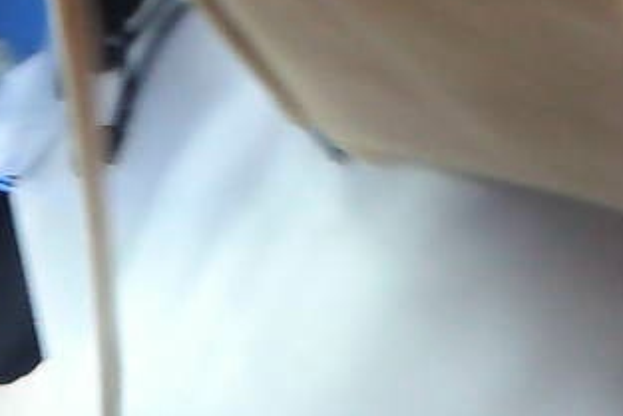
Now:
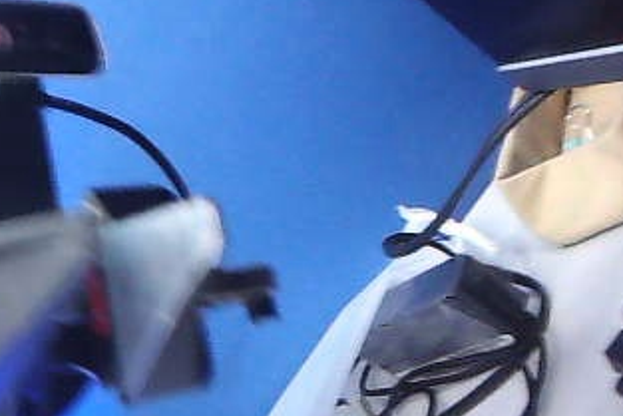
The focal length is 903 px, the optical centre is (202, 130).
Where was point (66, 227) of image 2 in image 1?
moved
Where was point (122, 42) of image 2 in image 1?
out of view
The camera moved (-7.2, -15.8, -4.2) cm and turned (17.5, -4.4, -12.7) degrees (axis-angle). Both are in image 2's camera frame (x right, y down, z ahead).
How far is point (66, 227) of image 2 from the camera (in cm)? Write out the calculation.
Match in image 1: it moved, so can't triangulate
Depth by eye ≈ 18.0 cm
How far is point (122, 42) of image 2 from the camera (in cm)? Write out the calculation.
Match in image 1: out of view, so can't triangulate
Depth by eye ≈ 58.4 cm
